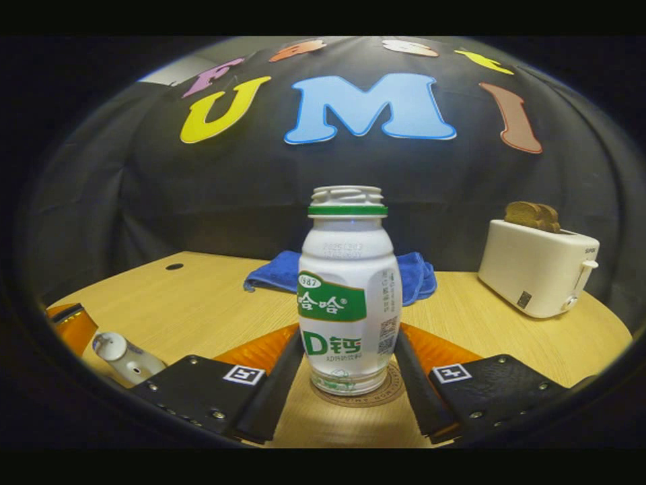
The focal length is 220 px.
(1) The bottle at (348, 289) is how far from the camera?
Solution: 0.098 m.
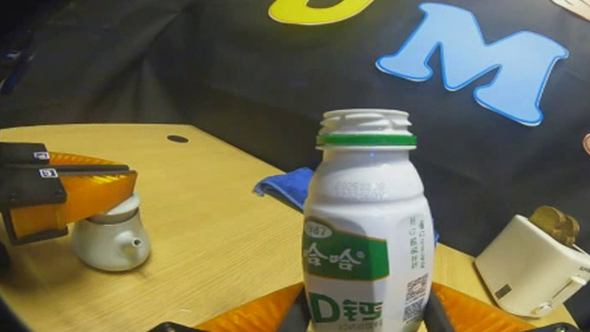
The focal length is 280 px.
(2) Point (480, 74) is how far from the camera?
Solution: 0.458 m.
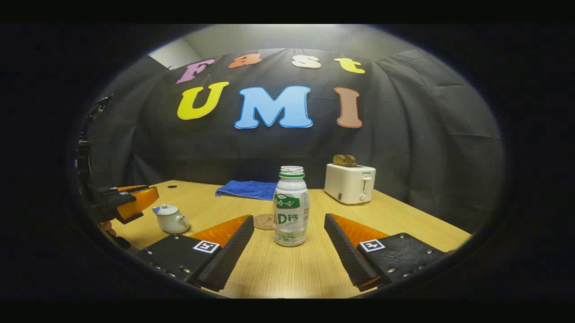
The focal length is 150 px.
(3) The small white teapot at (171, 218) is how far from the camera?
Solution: 0.225 m.
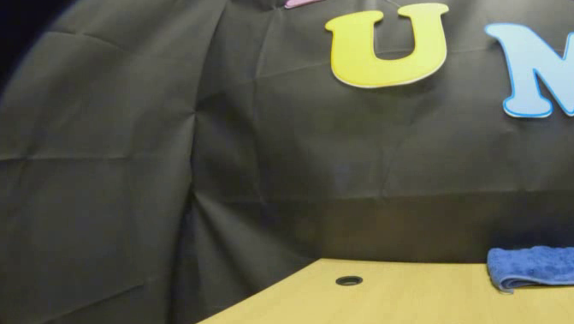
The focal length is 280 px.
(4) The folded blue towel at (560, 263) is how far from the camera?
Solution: 0.280 m.
